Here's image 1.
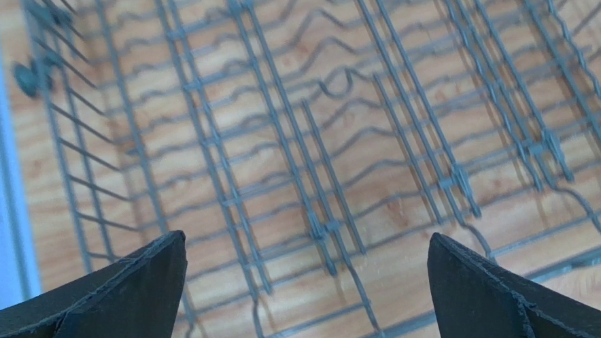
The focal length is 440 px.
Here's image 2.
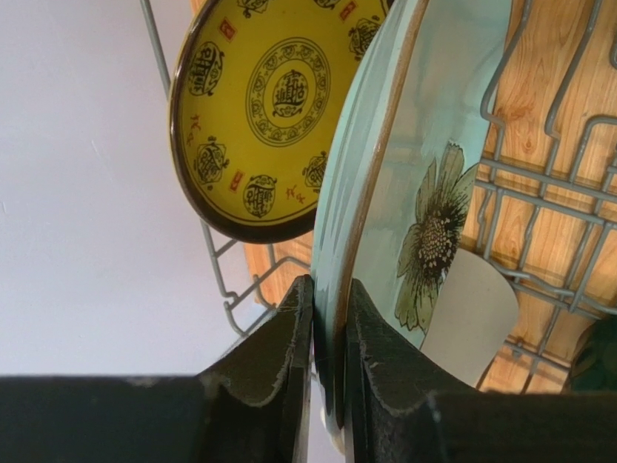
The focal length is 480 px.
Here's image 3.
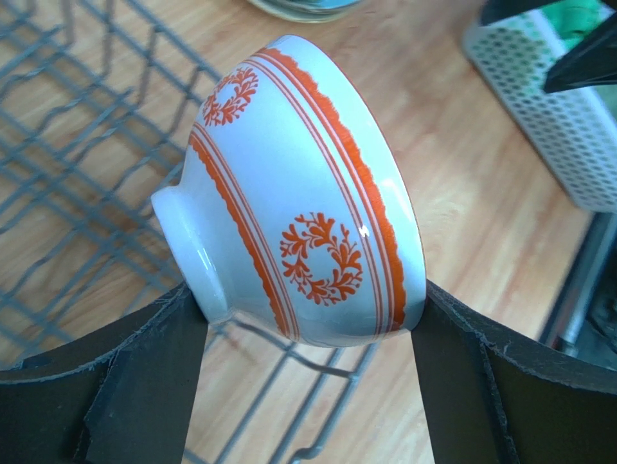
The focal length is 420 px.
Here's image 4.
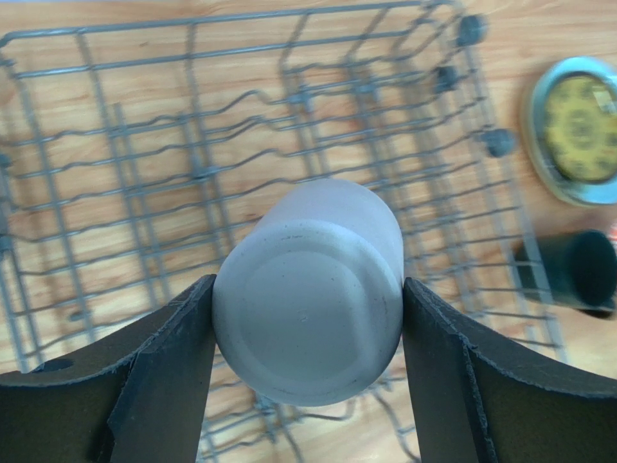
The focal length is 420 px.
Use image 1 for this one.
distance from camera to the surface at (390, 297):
37 cm
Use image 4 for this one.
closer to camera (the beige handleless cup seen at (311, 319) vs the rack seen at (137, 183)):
the beige handleless cup
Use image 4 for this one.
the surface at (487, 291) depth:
51 cm
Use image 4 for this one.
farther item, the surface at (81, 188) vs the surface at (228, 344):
the surface at (81, 188)
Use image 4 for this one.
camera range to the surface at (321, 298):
12 cm
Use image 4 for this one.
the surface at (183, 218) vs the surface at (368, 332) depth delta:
28 cm
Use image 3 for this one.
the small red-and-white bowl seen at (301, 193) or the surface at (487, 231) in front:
the small red-and-white bowl seen at (301, 193)
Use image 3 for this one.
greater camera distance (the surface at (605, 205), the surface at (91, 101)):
the surface at (605, 205)
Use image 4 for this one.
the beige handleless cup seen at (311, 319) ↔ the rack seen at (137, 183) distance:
32 cm
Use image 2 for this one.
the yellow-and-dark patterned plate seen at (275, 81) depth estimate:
23 cm
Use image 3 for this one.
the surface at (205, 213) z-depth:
12 cm
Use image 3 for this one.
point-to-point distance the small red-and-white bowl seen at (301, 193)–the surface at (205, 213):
3 cm
